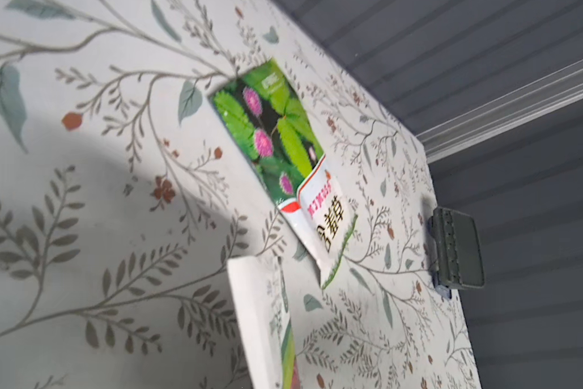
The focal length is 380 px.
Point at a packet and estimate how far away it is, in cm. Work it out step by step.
Position in the image: (259, 106)
Edge pixels: (241, 76), (343, 251)
Size in pixels = sqrt((343 - 241)^2 + (251 - 76)^2) = 203 px
Actual size ≈ 14.6 cm
Depth = focal length * actual size / size in pixels = 380 * 14.6 / 203 = 27.3 cm
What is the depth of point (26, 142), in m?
0.144
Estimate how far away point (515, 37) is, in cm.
46.7
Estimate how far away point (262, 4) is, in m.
0.315
